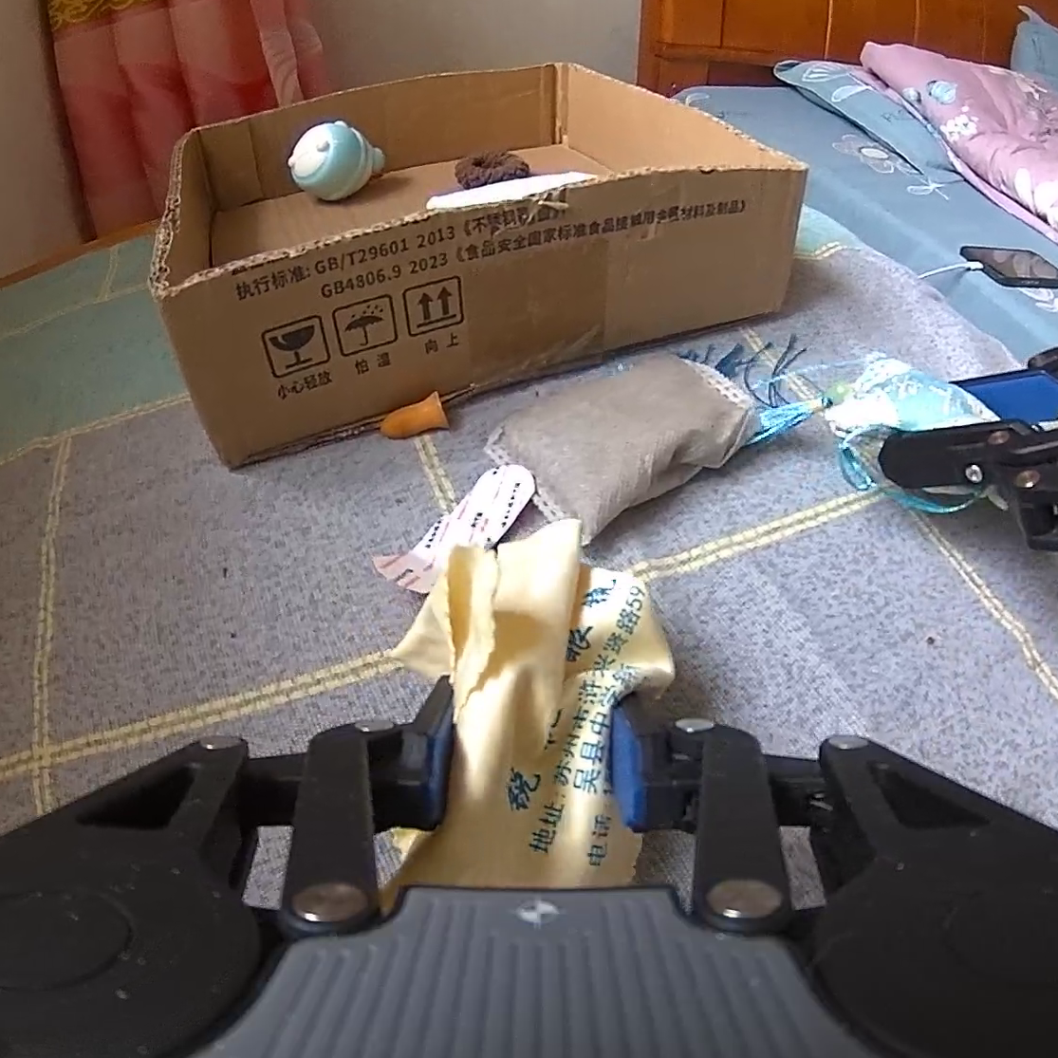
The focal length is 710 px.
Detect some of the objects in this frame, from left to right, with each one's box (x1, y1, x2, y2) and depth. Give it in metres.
1. cardboard box: [151, 65, 806, 465], 0.209 m
2. light blue toy: [288, 121, 385, 202], 0.343 m
3. white paper tag: [372, 464, 535, 594], 0.224 m
4. small orange object: [380, 392, 449, 438], 0.246 m
5. brown hair scrunchie: [455, 152, 531, 190], 0.363 m
6. gray drawstring pouch: [488, 355, 759, 542], 0.221 m
7. blue pillow: [773, 60, 961, 184], 0.950 m

